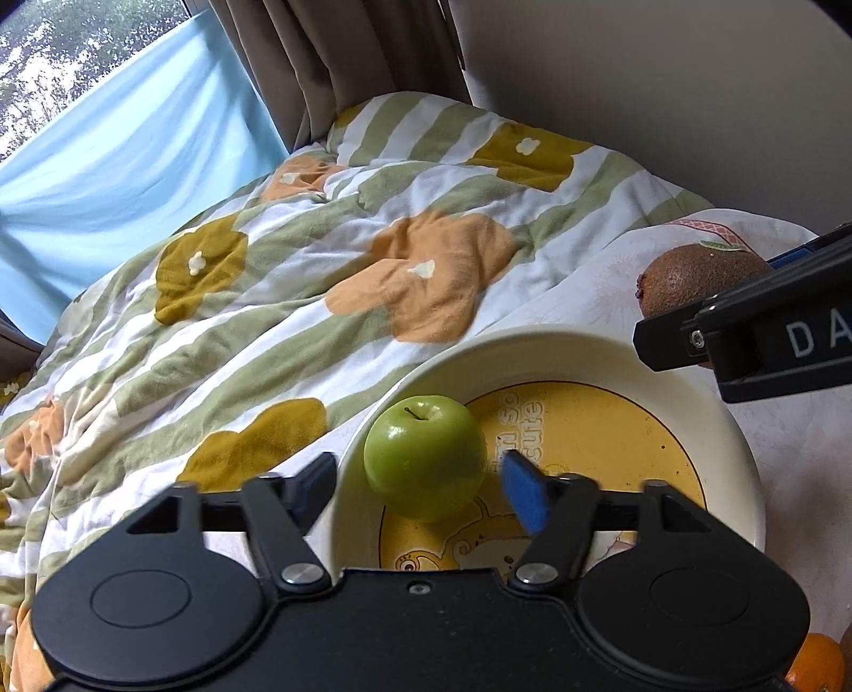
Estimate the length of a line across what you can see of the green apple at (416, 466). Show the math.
Real span ≈ 4.8 cm
Edge pixels: (383, 498), (472, 415)
Span in the image = √((472 − 383)² + (498 − 415)²) = 122 px
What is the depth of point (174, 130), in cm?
88.8
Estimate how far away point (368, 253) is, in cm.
61.4
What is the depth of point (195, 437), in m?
0.511
